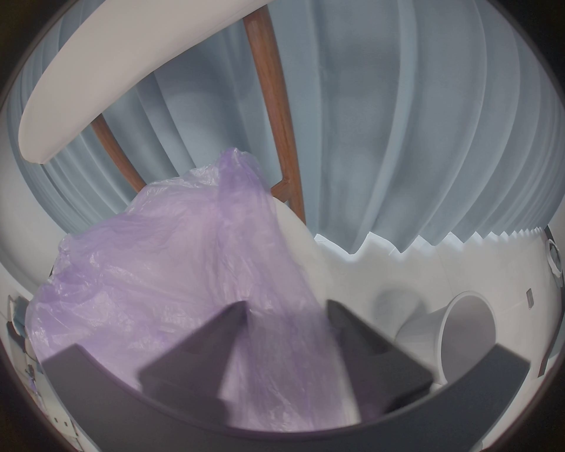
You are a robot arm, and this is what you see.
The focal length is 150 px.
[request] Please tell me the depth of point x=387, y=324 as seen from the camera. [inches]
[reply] Around 14.8 in
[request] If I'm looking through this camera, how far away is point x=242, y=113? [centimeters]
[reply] Around 24.3 cm
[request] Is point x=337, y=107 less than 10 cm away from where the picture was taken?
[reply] No
